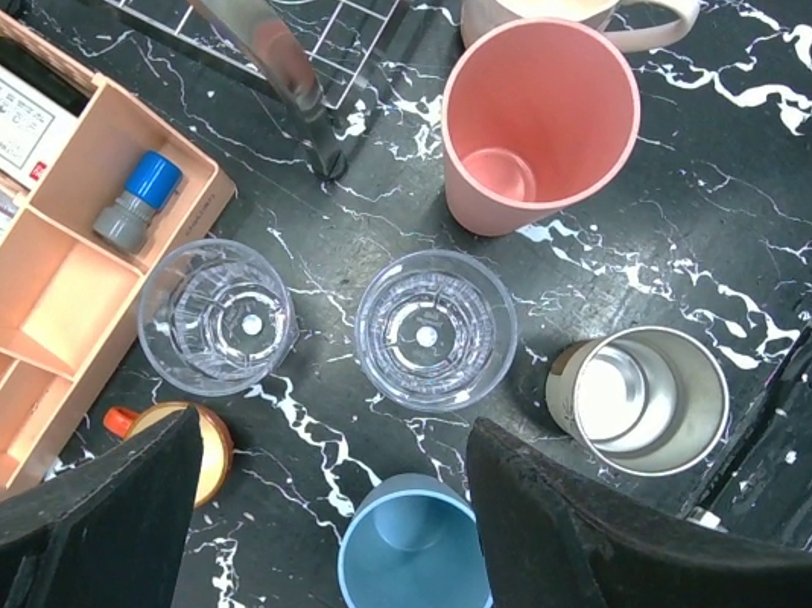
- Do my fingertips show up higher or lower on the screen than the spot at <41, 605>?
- higher
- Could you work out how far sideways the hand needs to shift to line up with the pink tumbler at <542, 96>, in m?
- 0.109 meters right
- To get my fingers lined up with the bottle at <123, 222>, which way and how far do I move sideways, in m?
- 0.137 meters left
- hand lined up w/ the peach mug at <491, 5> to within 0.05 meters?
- no
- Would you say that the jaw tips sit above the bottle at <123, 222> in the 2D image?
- no
